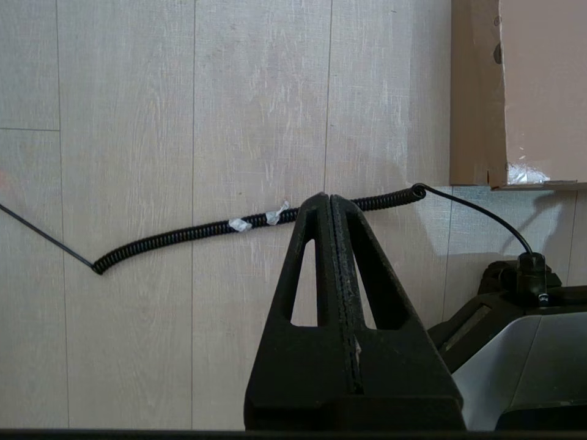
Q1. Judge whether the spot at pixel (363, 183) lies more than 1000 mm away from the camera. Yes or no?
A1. no

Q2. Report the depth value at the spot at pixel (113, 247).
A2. It's 63.7 cm away.

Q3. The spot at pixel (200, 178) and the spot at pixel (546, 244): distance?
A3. Around 57.5 cm, point to point.

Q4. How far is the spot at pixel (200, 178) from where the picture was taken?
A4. I'd estimate 63.2 cm.

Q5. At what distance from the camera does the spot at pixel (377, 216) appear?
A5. It's 64.2 cm away.

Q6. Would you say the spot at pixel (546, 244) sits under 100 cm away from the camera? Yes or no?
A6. yes

